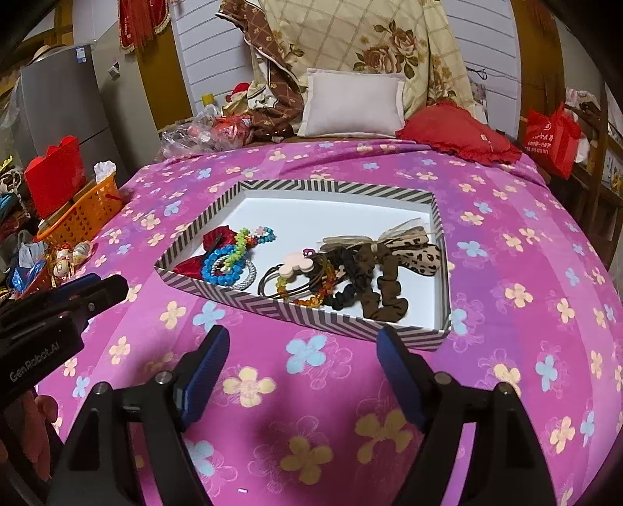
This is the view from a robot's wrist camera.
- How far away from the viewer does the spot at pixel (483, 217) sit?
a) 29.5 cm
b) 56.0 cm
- a
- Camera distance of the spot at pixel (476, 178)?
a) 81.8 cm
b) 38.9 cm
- b
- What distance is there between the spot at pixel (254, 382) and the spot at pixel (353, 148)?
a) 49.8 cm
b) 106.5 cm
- a
